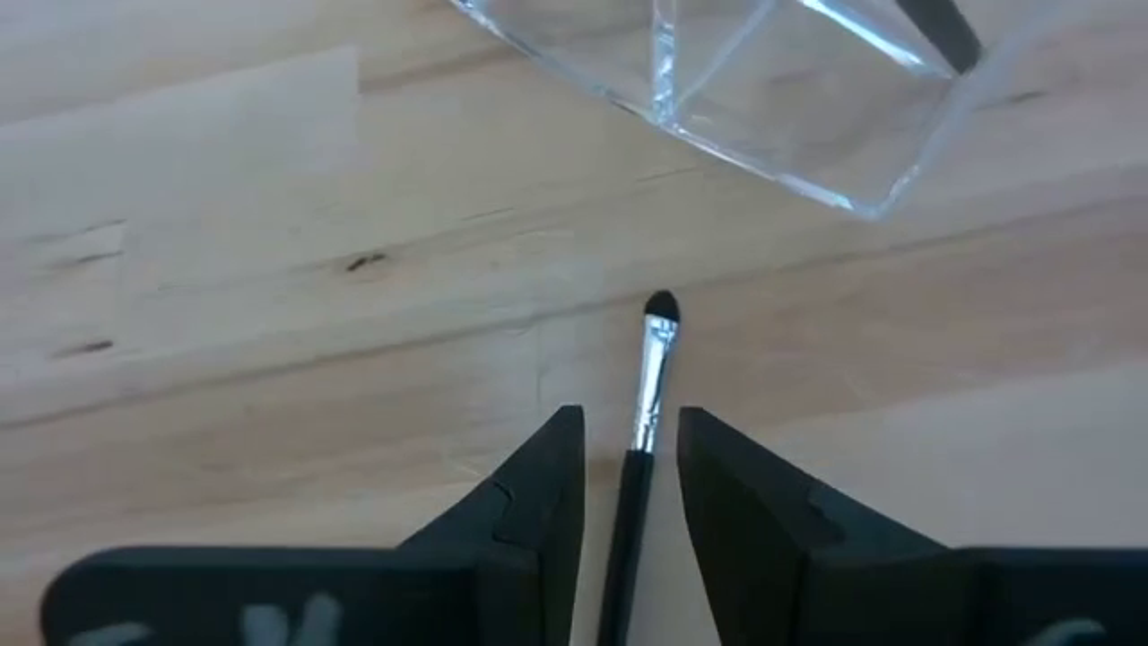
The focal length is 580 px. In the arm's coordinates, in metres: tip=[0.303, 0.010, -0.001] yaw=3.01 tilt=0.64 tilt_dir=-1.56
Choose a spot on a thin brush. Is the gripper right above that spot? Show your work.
Thin brush: pixel (648, 388)
Where the gripper would land: (633, 432)
Gap right in the picture ≈ 0.003 m
Gap up in the picture ≈ 0.009 m
Picture right, in the arm's axes = (cos(yaw), sin(yaw)) = (cos(3.01), sin(3.01)) = (-0.991, 0.131)
Picture up, in the arm's axes = (-sin(yaw), cos(yaw)) = (-0.131, -0.991)
Move = gap right × picture right + gap up × picture up = 0.003 × (-0.991, 0.131) + 0.009 × (-0.131, -0.991) = (-0.004, -0.009) m
Target = tip + move = (0.303, 0.010) + (-0.004, -0.009) = (0.299, 0.001) m
Distance to move = √((-0.004)² + (-0.009)²) = 0.010 m
Lined up (within 0.02 m)? 0.010 < 0.02, so yes
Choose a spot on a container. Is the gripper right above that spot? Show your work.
Container: pixel (788, 90)
Where the gripper would land: (633, 432)
Gap right in the picture ≈ 0.039 m
Gap up in the picture ≈ 0.083 m
Picture right, in the arm's axes = (cos(yaw), sin(yaw)) = (cos(3.01), sin(3.01)) = (-0.991, 0.131)
Picture up, in the arm's axes = (-sin(yaw), cos(yaw)) = (-0.131, -0.991)
Move = gap right × picture right + gap up × picture up = 0.039 × (-0.991, 0.131) + 0.083 × (-0.131, -0.991) = (-0.050, -0.077) m
Target = tip + move = (0.303, 0.010) + (-0.050, -0.077) = (0.253, -0.067) m
Distance to move = √((-0.050)² + (-0.077)²) = 0.092 m
Lined up (within 0.02 m)? 0.092 ≥ 0.02, so no
